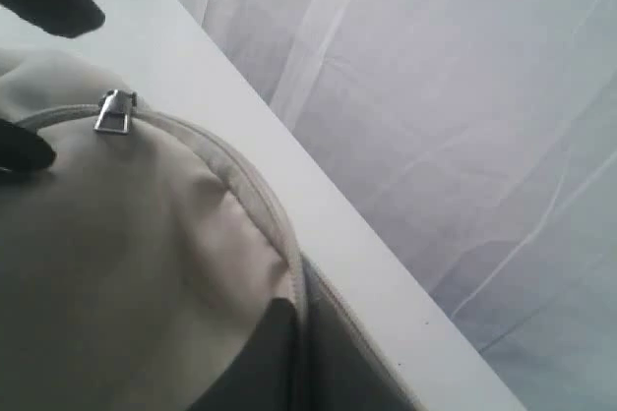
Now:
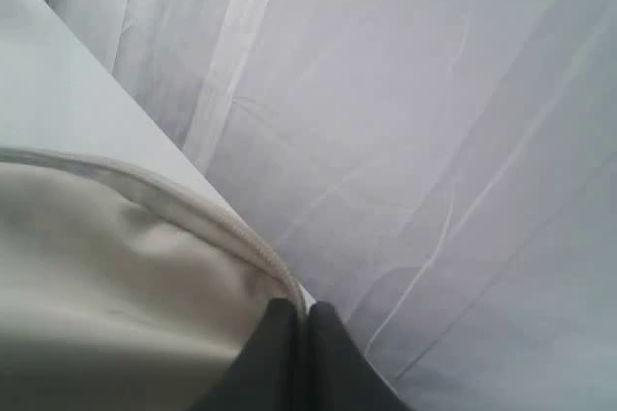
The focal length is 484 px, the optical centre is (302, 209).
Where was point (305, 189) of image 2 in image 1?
[396, 154]
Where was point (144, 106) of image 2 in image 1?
[231, 62]
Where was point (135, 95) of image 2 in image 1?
[223, 50]
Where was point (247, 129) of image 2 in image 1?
[338, 89]
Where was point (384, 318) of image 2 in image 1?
[472, 290]
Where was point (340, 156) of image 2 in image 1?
[439, 122]
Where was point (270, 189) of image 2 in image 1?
[358, 152]
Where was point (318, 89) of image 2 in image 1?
[420, 50]
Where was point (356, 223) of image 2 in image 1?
[450, 192]
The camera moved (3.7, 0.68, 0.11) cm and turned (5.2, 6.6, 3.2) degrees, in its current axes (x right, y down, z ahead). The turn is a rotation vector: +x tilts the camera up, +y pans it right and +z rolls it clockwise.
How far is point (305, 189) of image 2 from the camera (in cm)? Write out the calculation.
Same point in image 1: (396, 154)
Lens distortion: small
With the camera's turn undone = (396, 154) rotated by (-5.2, -6.6, -3.2) degrees = (337, 195)
Disparity in x = 337 - 305 = 32 px
Pixels from centre = 337 - 302 = 35 px
Depth = (focal length * move right - pixels from centre * move ahead) / disparity = (484 * 3.7 - 35 * 0.11) / 32 = (1790.8 - 3.85) / 32 = 1786.95 / 32 = 55.8 cm
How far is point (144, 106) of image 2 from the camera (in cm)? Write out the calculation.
Same point in image 1: (231, 62)
Lens distortion: small
With the camera's turn undone = (231, 62) rotated by (-5.2, -6.6, -3.2) degrees = (168, 112)
Disparity in x = 168 - 144 = 24 px
Pixels from centre = 168 - 302 = -134 px
Depth = (focal length * move right - pixels from centre * move ahead) / disparity = (484 * 3.7 - (-134) * 0.11) / 24 = (1790.8 - (-14.74)) / 24 = 1805.54 / 24 = 75.2 cm
